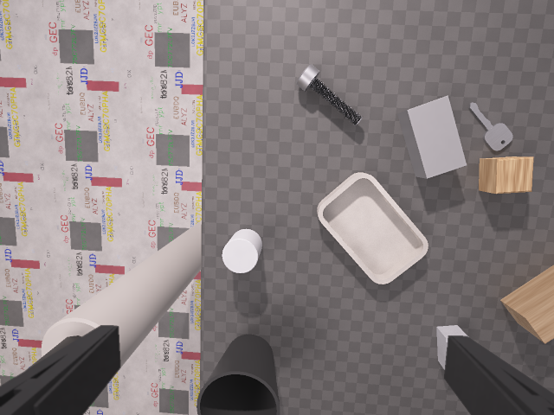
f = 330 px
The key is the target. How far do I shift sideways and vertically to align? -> Right: 20.4 centimeters and up: 8.3 centimeters
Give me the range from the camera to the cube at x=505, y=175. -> 29.7 centimeters
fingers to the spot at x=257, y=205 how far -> 25.9 centimeters
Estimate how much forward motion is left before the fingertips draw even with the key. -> 24.5 centimeters
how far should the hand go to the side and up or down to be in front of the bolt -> Right: 3.5 centimeters and up: 12.1 centimeters
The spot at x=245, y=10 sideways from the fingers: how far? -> Left: 3.8 centimeters
